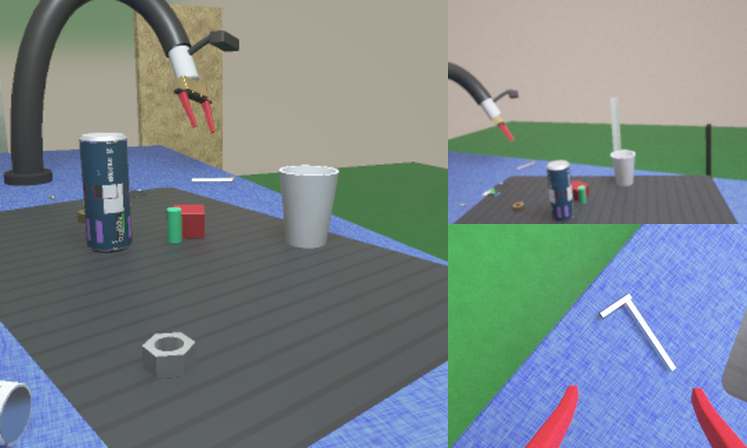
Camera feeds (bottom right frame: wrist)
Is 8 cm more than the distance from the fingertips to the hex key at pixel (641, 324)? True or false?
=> False
